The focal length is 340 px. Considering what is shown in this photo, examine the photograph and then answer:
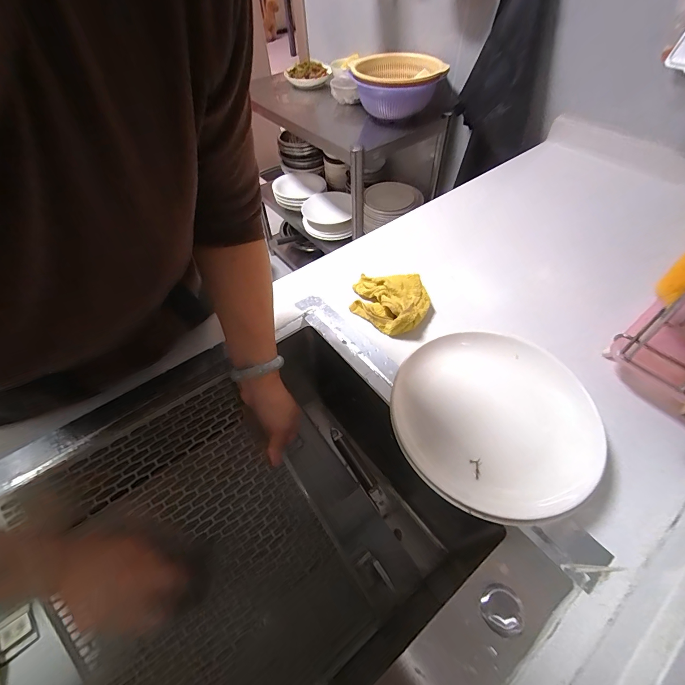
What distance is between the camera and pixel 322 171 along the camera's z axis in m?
1.590

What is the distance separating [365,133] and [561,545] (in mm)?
1213

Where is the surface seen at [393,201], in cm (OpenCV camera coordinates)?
(20.4, -56.2, 135.3)

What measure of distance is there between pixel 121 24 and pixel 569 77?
104.4 cm

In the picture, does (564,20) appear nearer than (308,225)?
Yes

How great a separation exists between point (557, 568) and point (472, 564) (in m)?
0.189

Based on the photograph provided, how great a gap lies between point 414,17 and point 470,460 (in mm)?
1352

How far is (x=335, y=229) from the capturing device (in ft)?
4.515

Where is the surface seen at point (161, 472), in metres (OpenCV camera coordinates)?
(-0.223, 0.161, 0.419)

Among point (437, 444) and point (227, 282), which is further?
point (227, 282)

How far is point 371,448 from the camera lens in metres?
0.567

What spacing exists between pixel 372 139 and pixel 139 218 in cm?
107.3

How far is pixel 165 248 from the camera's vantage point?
265mm

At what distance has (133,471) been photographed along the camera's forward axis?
415 millimetres

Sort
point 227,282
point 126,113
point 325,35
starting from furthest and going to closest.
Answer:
point 325,35 → point 227,282 → point 126,113

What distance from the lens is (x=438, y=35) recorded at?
103.3 centimetres

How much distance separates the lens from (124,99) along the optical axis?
19.0 centimetres

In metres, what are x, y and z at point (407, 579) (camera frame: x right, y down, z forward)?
(0.091, 0.334, 0.478)

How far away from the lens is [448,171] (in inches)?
46.04

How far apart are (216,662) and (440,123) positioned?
1.430m

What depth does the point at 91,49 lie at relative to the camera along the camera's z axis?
6.64 inches

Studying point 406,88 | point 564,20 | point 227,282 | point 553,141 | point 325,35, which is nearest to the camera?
point 227,282

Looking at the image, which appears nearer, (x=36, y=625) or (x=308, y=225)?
(x=36, y=625)
